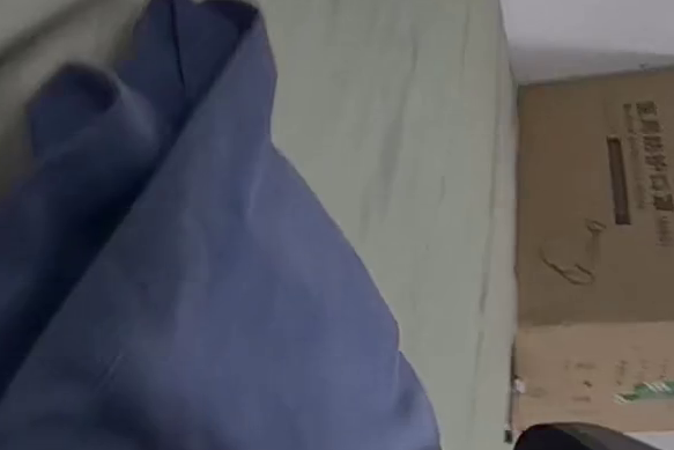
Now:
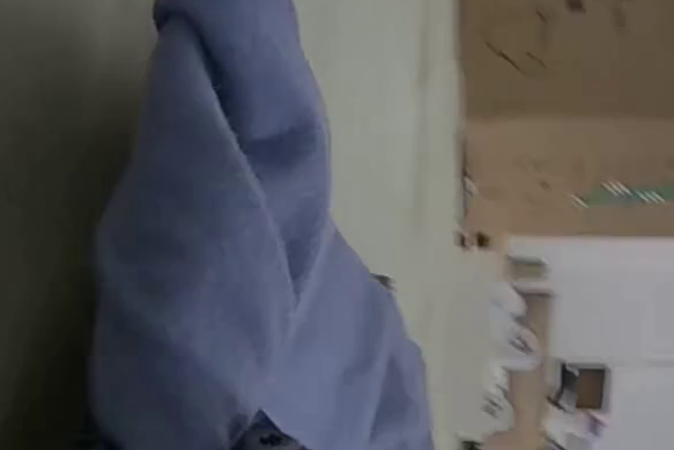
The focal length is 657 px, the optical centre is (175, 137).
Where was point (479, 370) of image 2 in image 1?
out of view
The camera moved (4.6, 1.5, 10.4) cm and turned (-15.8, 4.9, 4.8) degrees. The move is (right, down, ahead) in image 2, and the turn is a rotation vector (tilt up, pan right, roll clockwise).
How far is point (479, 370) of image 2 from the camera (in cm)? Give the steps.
In image 1: out of view, so can't triangulate
Depth by eye: about 85.1 cm
